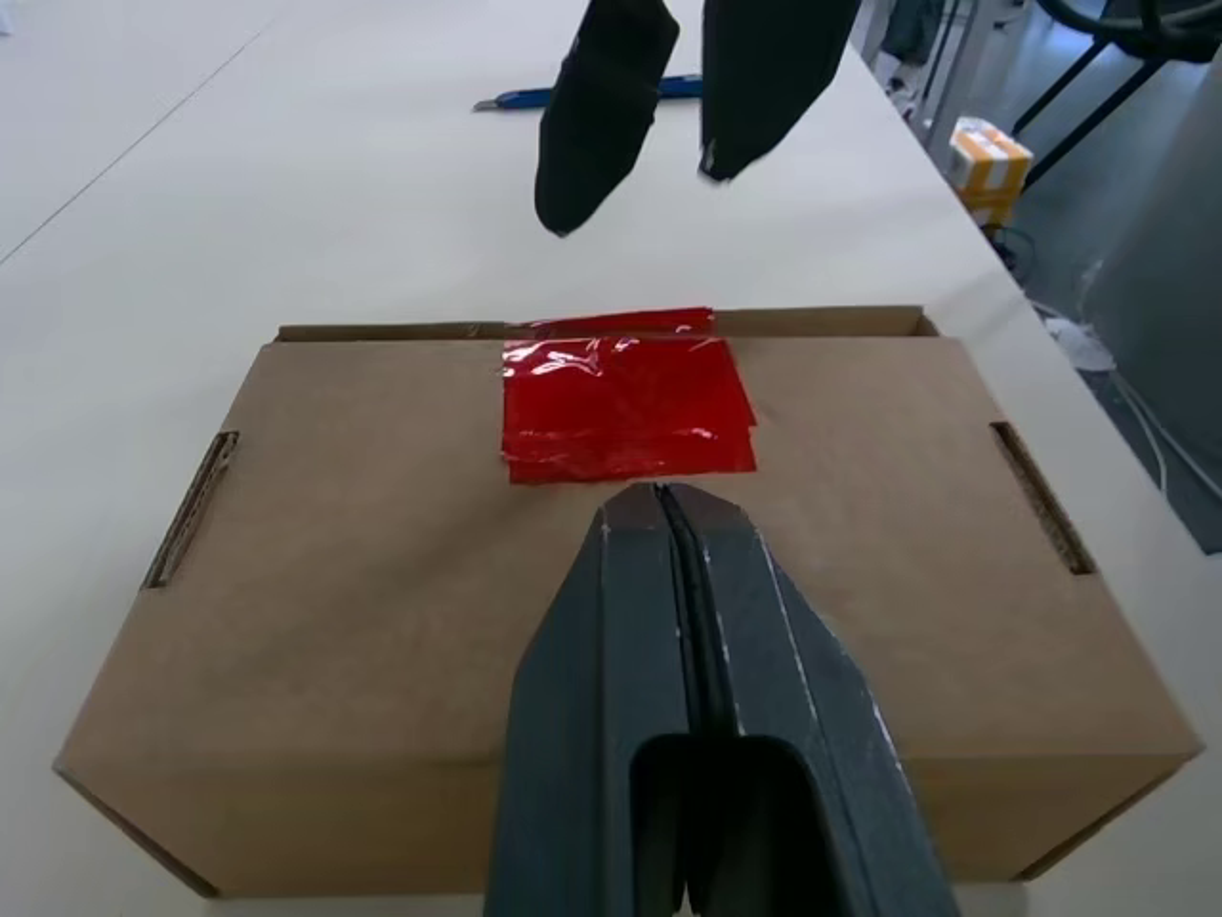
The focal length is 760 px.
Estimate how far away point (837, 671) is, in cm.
6.2
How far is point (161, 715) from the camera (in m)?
0.09
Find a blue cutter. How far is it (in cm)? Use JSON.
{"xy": [512, 100], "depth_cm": 38.6}
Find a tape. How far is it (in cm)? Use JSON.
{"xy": [627, 407], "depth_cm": 13.3}
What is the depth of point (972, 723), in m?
0.09
